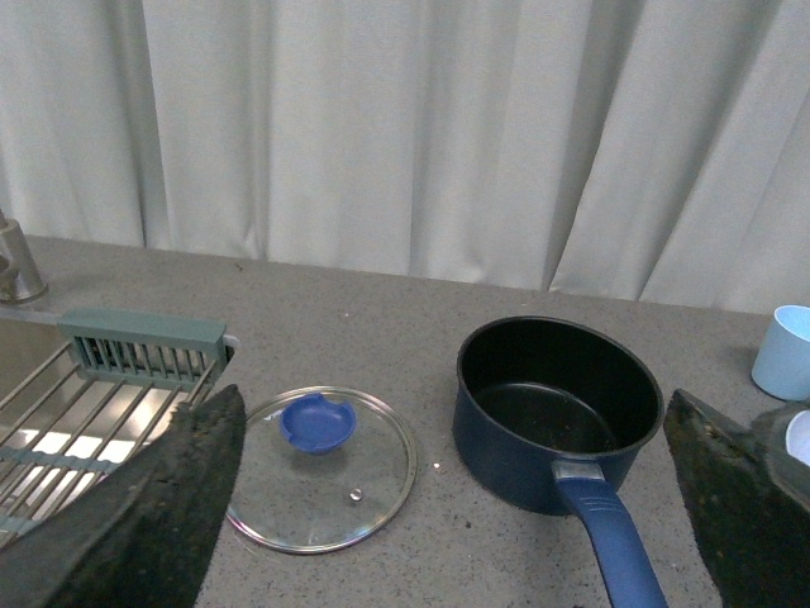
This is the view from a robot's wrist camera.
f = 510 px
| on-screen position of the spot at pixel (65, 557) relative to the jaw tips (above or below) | below |
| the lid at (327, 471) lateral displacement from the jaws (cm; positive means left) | 7.5 |
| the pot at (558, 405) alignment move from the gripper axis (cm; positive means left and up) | [-14.6, -27.0] |
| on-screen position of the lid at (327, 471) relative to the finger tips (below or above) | below |
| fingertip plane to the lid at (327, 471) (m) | 0.225 |
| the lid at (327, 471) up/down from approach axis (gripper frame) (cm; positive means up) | -26.4 |
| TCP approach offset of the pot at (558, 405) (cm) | 31.5 |
